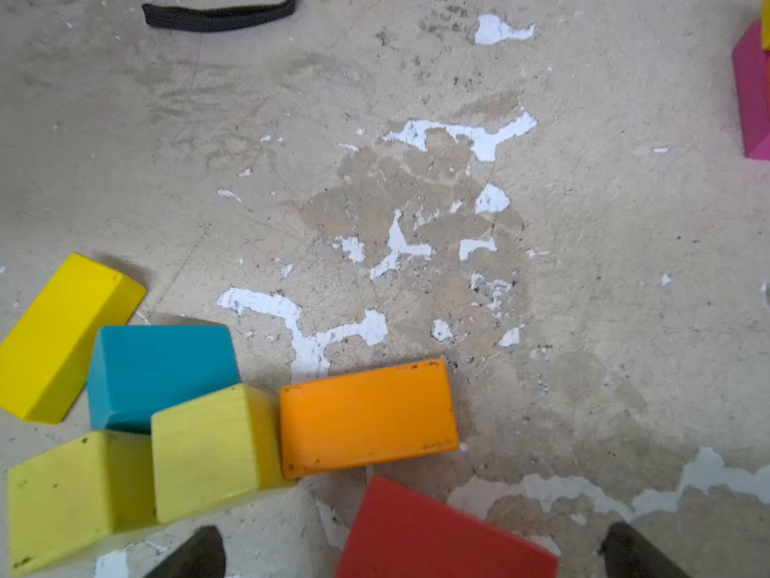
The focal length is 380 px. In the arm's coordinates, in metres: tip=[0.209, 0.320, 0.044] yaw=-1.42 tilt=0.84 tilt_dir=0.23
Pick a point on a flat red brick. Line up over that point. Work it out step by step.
Flat red brick: pixel (448, 572)
Where the gripper would land: (413, 539)
Offset right in the image ≈ 0.010 m
Offset up in the image ≈ -0.008 m
Image right, in the arm's axes = (cos(yaw), sin(yaw)) = (cos(-1.42), sin(-1.42)) = (0.150, -0.989)
Image up, in the arm's axes = (-sin(yaw), cos(yaw)) = (0.989, 0.150)
Move = offset right · image right + offset up · image up = 0.010 · (0.150, -0.989) + (-0.008) · (0.989, 0.150) = (-0.006, -0.011) m
New position = tip + move = (0.209, 0.320) + (-0.006, -0.011) = (0.203, 0.309) m
Length of the move = √((-0.006)² + (-0.011)²) = 0.013 m
Already lined up (within 0.02 m)? 0.013 < 0.02, so yes
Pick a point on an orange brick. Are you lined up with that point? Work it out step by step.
Orange brick: pixel (369, 416)
Where the gripper would land: (413, 539)
Offset right in the image ≈ -0.014 m
Offset up in the image ≈ 0.034 m
Image right, in the arm's axes = (cos(yaw), sin(yaw)) = (cos(-1.42), sin(-1.42)) = (0.150, -0.989)
Image up, in the arm's axes = (-sin(yaw), cos(yaw)) = (0.989, 0.150)
Move = offset right · image right + offset up · image up = -0.014 · (0.150, -0.989) + 0.034 · (0.989, 0.150) = (0.032, 0.019) m
New position = tip + move = (0.209, 0.320) + (0.032, 0.019) = (0.241, 0.339) m
Length of the move = √(0.032² + 0.019²) = 0.037 m
Lined up (within 0.02 m)? 0.037 ≥ 0.02, so no
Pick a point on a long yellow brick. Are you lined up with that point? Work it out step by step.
Long yellow brick: pixel (58, 337)
Where the gripper would land: (413, 539)
Offset right in the image ≈ -0.131 m
Offset up in the image ≈ 0.062 m
Image right, in the arm's axes = (cos(yaw), sin(yaw)) = (cos(-1.42), sin(-1.42)) = (0.150, -0.989)
Image up, in the arm's axes = (-sin(yaw), cos(yaw)) = (0.989, 0.150)
Move = offset right · image right + offset up · image up = -0.131 · (0.150, -0.989) + 0.062 · (0.989, 0.150) = (0.042, 0.139) m
New position = tip + move = (0.209, 0.320) + (0.042, 0.139) = (0.251, 0.459) m
Length of the move = √(0.042² + 0.139²) = 0.145 m
Lined up (within 0.02 m)? 0.145 ≥ 0.02, so no
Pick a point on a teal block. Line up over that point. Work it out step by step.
Teal block: pixel (160, 373)
Where the gripper would land: (413, 539)
Offset right in the image ≈ -0.086 m
Offset up in the image ≈ 0.047 m
Image right, in the arm's axes = (cos(yaw), sin(yaw)) = (cos(-1.42), sin(-1.42)) = (0.150, -0.989)
Image up, in the arm's axes = (-sin(yaw), cos(yaw)) = (0.989, 0.150)
Move = offset right · image right + offset up · image up = -0.086 · (0.150, -0.989) + 0.047 · (0.989, 0.150) = (0.034, 0.092) m
New position = tip + move = (0.209, 0.320) + (0.034, 0.092) = (0.243, 0.412) m
Length of the move = √(0.034² + 0.092²) = 0.098 m
Already lined up (within 0.02 m)? 0.098 ≥ 0.02, so no
